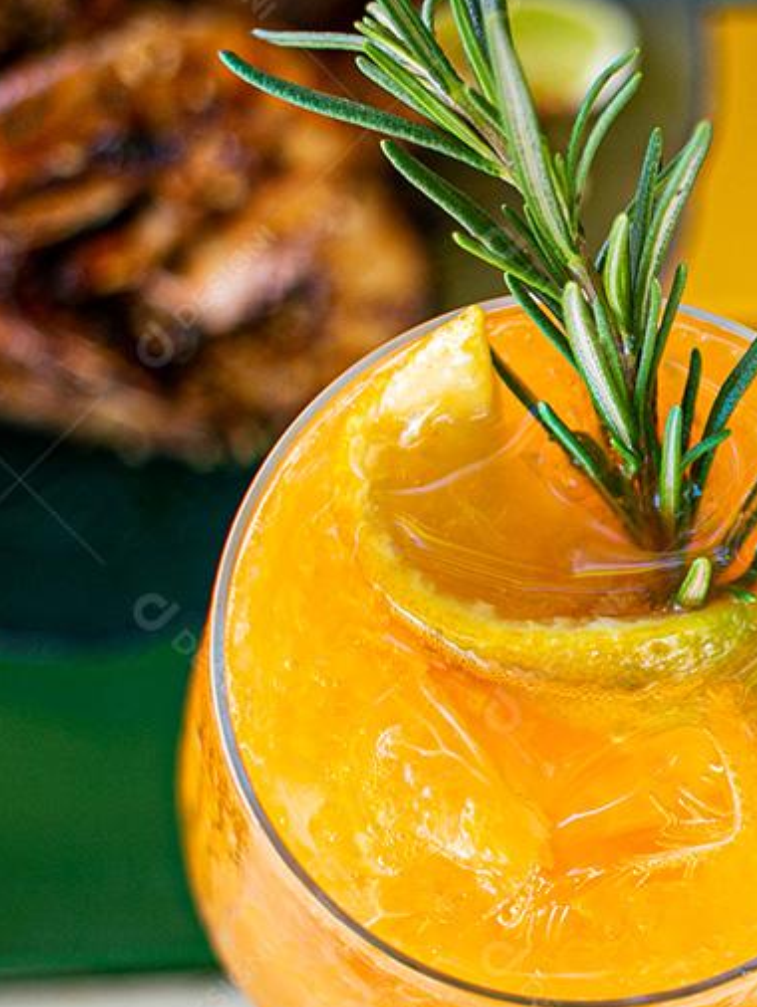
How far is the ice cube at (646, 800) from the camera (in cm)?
33.8
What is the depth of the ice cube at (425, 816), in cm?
33.2
